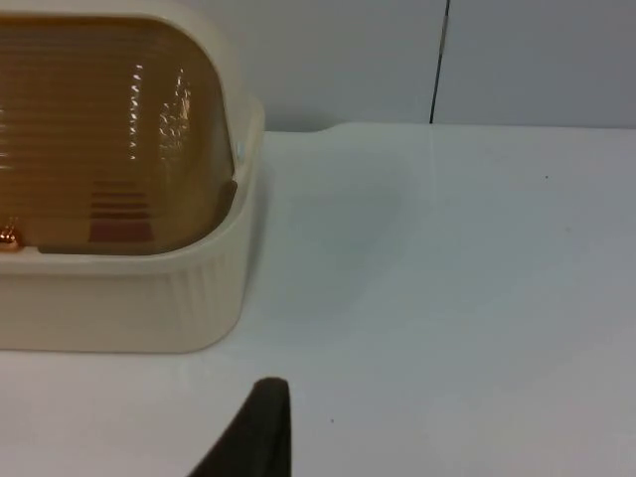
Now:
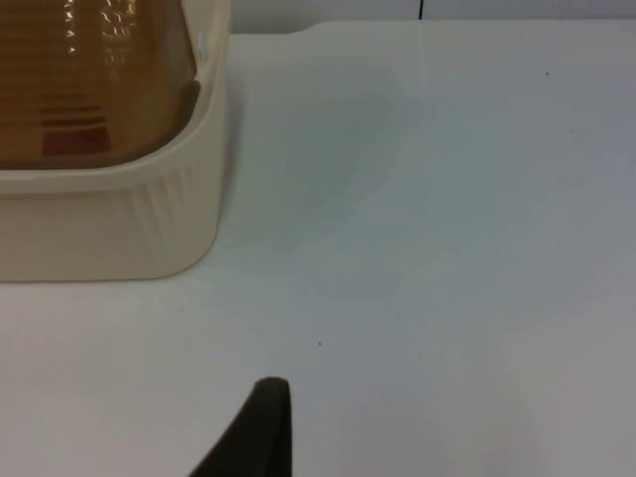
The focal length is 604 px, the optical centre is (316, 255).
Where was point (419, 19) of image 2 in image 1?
[431, 123]
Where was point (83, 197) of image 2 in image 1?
[130, 279]
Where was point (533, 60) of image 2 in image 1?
[534, 163]
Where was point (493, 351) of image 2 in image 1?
[492, 434]
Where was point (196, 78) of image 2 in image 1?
[233, 178]
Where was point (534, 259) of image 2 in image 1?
[532, 349]
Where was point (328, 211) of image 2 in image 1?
[343, 295]
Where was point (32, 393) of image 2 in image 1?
[68, 454]
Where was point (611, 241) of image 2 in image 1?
[604, 335]
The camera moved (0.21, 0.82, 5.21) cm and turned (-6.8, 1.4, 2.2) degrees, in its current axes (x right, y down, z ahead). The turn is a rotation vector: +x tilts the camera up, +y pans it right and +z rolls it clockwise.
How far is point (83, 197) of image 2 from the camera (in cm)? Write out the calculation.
Match in image 1: (130, 279)
Lens distortion: small
Without the rotation = (130, 279) rotated by (6.8, -1.4, -2.2) degrees = (113, 215)
Parallax in x = 113 − 83 = 30 px
Pixels from centre = 113 − 316 = -203 px
Depth = (focal length × move right − pixels from centre × move ahead) ÷ parallax = (604 × 0.21 − (-203) × 5.21) ÷ 30 = (126.84 − (-1057.63)) ÷ 30 = 1184.47 ÷ 30 = 39.5 cm
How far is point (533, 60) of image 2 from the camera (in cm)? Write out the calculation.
Match in image 1: (534, 163)
Lens distortion: small
Without the rotation = (534, 163) rotated by (6.8, -1.4, -2.2) degrees = (518, 81)
Parallax in y = 81 − 60 = 21 px
Pixels from centre = 81 − 255 = -174 px
Depth = (focal length × move down − pixels from centre × move ahead) ÷ parallax = (604 × 0.82 − (-174) × 5.21) ÷ 21 = (495.28 − (-906.54)) ÷ 21 = 1401.82 ÷ 21 = 66.8 cm
